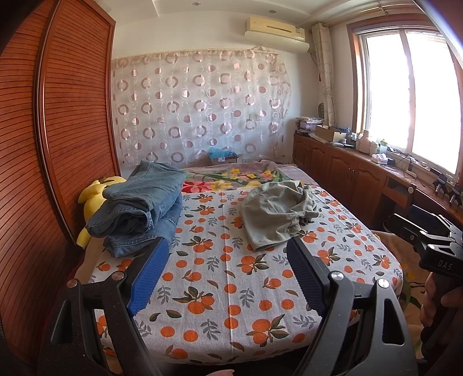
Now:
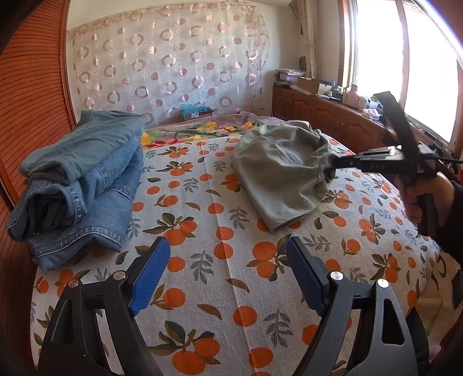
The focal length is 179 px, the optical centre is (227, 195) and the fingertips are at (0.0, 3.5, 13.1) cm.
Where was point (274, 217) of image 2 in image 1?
[256, 243]
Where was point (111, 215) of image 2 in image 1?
[165, 231]
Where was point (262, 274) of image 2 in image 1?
[243, 271]
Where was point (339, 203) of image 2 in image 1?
[306, 239]
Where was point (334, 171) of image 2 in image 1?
[310, 218]
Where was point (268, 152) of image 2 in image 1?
[261, 205]
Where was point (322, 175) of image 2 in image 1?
[295, 221]
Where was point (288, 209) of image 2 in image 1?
[266, 239]
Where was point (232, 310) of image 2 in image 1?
[224, 284]
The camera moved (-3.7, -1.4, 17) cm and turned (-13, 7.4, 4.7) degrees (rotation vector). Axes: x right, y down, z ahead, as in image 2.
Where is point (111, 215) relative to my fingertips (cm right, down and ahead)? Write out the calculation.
Same point in image 1: (165, 231)
Lens distortion: too large to triangulate
Estimated depth ≈ 17.3 cm
Right of the camera ≈ -13.3 cm
Down from the camera ≈ 2.3 cm
Offset = (right, down, depth) − fingertips = (-13.3, 2.3, 17.3) − (0.0, 3.5, 13.1) = (-13.3, -1.2, 4.2) cm
Between the fingers? no
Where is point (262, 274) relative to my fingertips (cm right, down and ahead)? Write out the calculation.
Same point in image 1: (243, 271)
Lens distortion: small
Without the rotation = (243, 271) rotated by (13, -7.4, -4.7) degrees = (224, 226)
Parallax in y = 226 − 274 = -48 px
Pixels from centre = 226 − 195 = 31 px
Depth = (focal length × move down − pixels from centre × move ahead) / parallax = (179 × (-1.4) − 31 × 17) / (-48) = (-250.6 − 527) / (-48) = -777.6 / (-48) = 16.2 cm
Right of the camera ≈ 3.4 cm
Down from the camera ≈ 7.9 cm
Offset = (right, down, depth) − fingertips = (3.4, 7.9, 16.2) − (0.0, 3.5, 13.1) = (3.4, 4.4, 3.1) cm
Between the fingers? no
